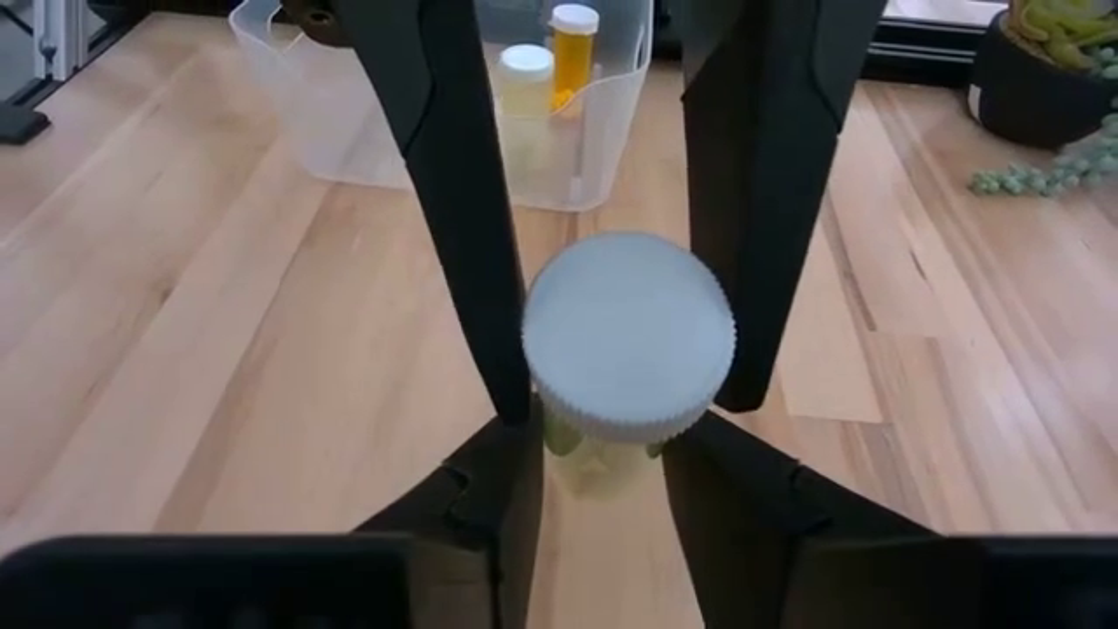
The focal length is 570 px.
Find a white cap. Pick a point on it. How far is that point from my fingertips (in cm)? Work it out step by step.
Where the fingertips would meet: at (610, 415), depth ≈ 10.9 cm
White cap: at (631, 334), depth ≈ 6.9 cm
Ahead = object depth - fingertip depth = 6.9 - 10.9 = -4.0 cm
Right of the fingertips ≈ -0.1 cm
Down from the fingertips ≈ -1.7 cm
Straight-line distance = √(ahead² + right² + down²) = √((-4.0)² + (-0.1)² + (-1.7)²) = 4.3 cm
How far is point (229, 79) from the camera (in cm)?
37.4
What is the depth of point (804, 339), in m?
0.263
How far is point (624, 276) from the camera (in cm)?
7.3
